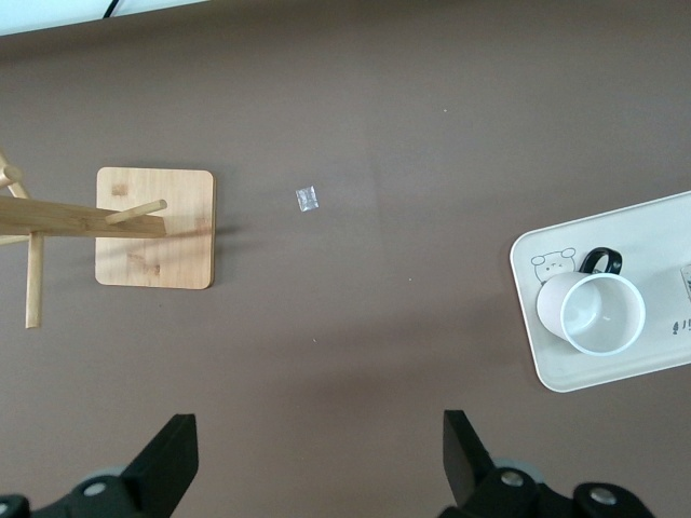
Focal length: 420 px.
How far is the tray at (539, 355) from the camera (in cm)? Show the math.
Real span ≈ 22.2 cm
Edges: (597, 215), (635, 375)
Apparent span = √((635 - 597)² + (375 - 215)²) = 164 px
Distance from the camera = focal length × real span / apparent span = 420 × 22.2 / 164 = 56.9 cm
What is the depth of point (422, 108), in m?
0.55
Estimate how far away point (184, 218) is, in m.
0.56
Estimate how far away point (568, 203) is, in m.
0.55
